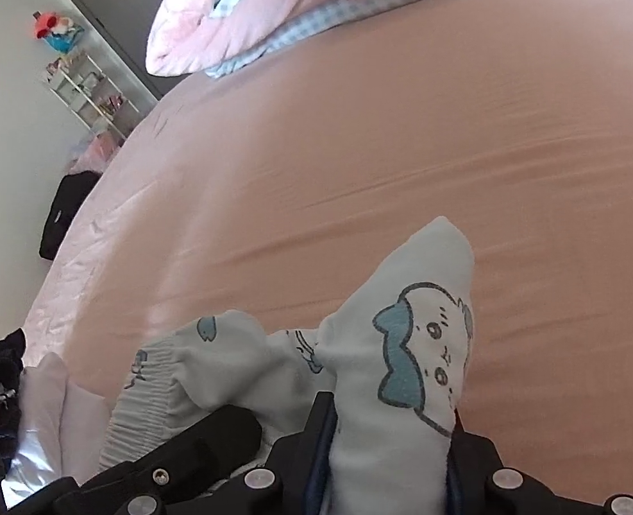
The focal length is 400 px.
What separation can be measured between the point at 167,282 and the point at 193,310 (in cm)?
8.2

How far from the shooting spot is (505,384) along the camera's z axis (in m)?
0.16

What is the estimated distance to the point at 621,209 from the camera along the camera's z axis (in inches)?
6.73

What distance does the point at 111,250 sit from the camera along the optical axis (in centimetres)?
58.5

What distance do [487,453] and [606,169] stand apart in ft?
0.69

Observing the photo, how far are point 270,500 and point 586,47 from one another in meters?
0.42

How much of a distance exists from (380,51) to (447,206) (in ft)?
1.17

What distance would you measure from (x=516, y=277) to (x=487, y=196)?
2.67 inches

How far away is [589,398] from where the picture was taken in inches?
5.11

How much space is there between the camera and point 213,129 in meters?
0.65

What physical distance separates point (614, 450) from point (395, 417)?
11.4 cm

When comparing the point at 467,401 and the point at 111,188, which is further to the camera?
the point at 111,188

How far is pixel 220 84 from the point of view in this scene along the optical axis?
87.7 centimetres

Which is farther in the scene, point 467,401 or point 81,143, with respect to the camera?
point 81,143

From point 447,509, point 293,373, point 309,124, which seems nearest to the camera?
point 447,509

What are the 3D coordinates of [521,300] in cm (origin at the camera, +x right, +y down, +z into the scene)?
(10.2, 2.0, 17.8)

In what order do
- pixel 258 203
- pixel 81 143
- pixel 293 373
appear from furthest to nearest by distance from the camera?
pixel 81 143 → pixel 258 203 → pixel 293 373

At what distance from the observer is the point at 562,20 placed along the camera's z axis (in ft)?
1.08

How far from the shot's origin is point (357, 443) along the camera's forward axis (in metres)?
0.08

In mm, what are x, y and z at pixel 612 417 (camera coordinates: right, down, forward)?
(120, 65, 118)

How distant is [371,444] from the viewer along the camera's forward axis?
0.249ft

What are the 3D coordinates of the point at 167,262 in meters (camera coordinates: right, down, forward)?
(-0.171, 0.003, 0.427)

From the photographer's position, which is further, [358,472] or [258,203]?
[258,203]
